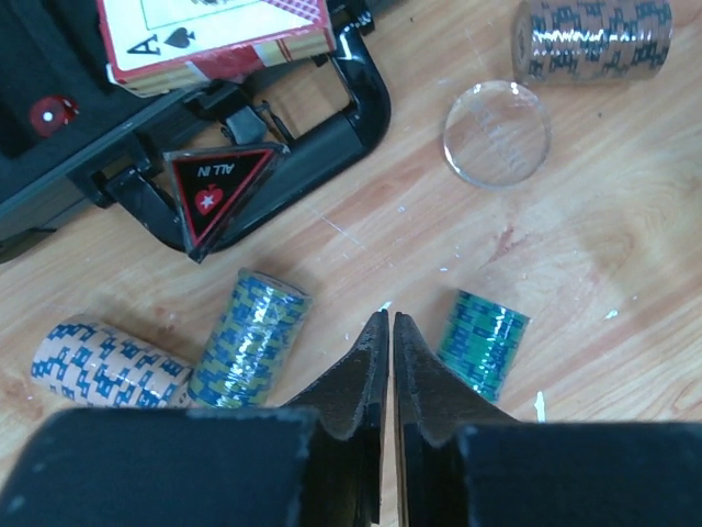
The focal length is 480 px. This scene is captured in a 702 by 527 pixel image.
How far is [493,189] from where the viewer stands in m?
0.25

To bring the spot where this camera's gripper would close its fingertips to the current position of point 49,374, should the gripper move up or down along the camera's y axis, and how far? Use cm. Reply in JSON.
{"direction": "down", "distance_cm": 3.4}

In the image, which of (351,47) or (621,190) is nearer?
(351,47)

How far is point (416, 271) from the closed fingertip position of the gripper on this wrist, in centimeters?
11.4

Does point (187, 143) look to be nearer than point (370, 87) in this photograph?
No

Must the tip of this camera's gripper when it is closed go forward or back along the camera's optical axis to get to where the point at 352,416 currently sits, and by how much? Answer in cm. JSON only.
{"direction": "back", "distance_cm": 7.6}

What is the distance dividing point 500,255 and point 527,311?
0.112ft

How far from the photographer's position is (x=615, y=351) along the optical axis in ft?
0.81

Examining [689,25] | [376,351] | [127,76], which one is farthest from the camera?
[689,25]

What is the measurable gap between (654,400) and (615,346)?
0.04m

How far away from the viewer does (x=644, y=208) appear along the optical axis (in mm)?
247

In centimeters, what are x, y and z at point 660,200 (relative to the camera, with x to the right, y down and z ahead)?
(17.2, -3.5, 24.6)

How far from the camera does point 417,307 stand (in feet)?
0.85

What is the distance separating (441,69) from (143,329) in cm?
22.0

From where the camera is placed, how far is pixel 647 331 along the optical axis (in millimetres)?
246

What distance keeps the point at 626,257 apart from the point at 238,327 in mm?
208

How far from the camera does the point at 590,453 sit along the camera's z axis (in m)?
0.03

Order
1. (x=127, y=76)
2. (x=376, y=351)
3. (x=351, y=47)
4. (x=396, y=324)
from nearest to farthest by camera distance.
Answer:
(x=376, y=351)
(x=396, y=324)
(x=127, y=76)
(x=351, y=47)

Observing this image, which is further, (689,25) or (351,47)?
(689,25)

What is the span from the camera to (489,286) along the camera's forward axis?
10.06 inches

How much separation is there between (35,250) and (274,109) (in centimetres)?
15.6

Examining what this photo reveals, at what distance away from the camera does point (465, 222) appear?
25.7cm

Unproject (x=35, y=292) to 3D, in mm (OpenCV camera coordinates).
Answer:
(-175, 16, 281)

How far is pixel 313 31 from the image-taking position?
0.627 feet

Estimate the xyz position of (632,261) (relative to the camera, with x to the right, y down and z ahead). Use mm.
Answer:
(156, -1, 248)

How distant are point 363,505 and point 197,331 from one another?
0.23 metres

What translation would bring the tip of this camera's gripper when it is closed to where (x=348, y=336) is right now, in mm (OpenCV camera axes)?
(-14, 22, 115)
